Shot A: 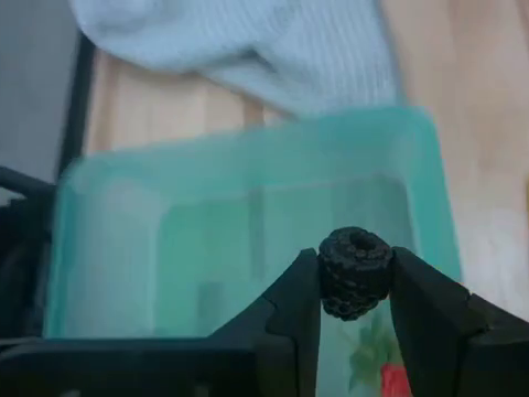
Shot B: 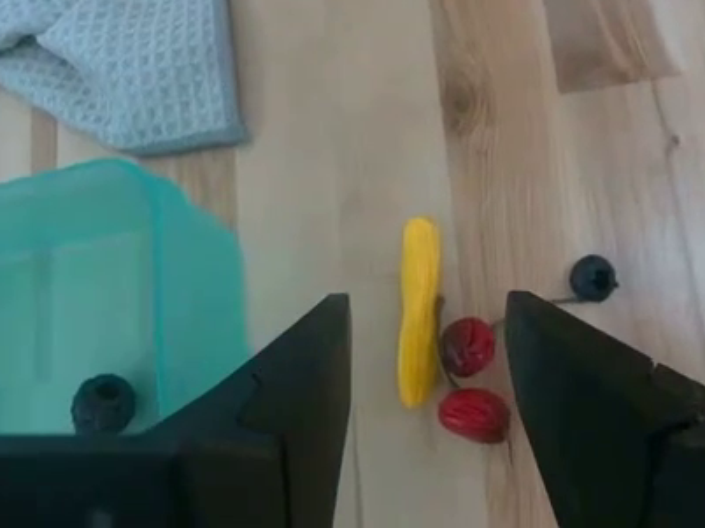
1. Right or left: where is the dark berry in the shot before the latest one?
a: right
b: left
a
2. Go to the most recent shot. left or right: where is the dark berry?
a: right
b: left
a
